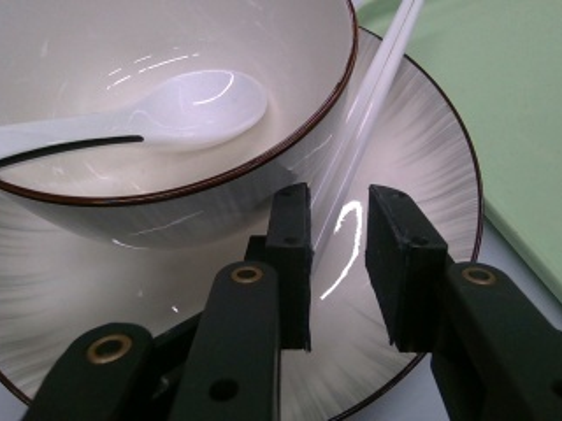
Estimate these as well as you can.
Input: Given point <332, 27> and the plate at <432, 167>, return the one farther from the camera.
Output: the plate at <432, 167>
